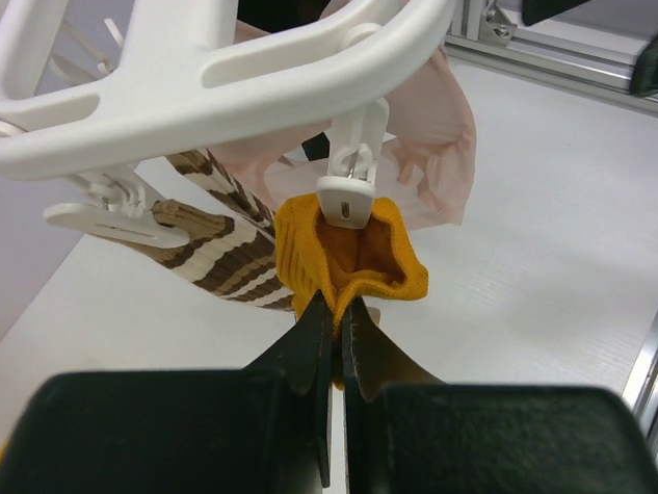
Q: Length of the straight line joining the mustard yellow sock at pixel (354, 263) and the point at pixel (348, 197) (centimetres)?
A: 3.1 cm
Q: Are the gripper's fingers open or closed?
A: Closed on the fabric
Q: Tell me: the point at pixel (348, 197) or the mustard yellow sock at pixel (354, 263), which is nearer the camera?
A: the point at pixel (348, 197)
Q: Let me know the depth of point (89, 306). Report lengths in centimetres.
A: 57.0 cm
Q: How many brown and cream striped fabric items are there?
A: One
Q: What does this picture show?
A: A dark gripper is holding a mustard yellow cloth item beneath a white plastic clip hanger, with striped and pale pink fabric items behind it.
